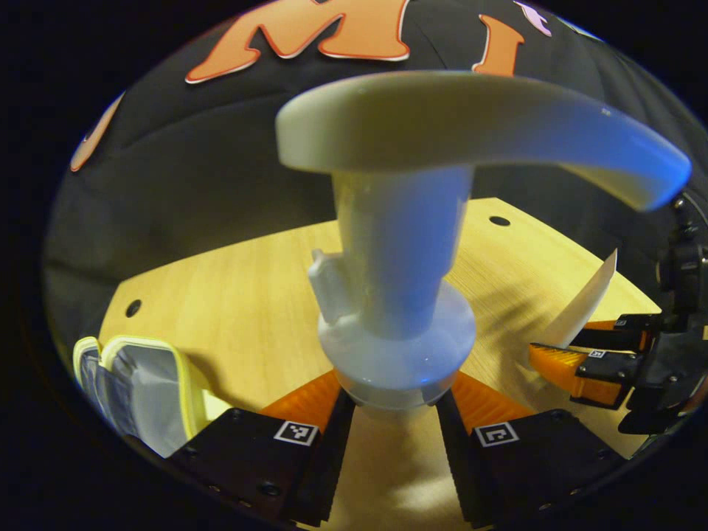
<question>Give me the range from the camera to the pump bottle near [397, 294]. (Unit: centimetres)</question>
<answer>Estimated at 6.2 centimetres.</answer>
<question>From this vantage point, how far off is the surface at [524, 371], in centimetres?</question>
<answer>Somewhere near 20.0 centimetres.</answer>
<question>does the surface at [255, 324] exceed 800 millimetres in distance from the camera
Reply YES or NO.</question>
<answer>NO</answer>
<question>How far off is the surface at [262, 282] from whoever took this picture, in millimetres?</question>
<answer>Maybe 408 millimetres.</answer>
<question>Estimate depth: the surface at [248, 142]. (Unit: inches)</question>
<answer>I'd estimate 12.3 inches.</answer>
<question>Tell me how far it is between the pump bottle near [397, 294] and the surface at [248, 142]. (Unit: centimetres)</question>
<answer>Roughly 39.6 centimetres in a straight line.</answer>
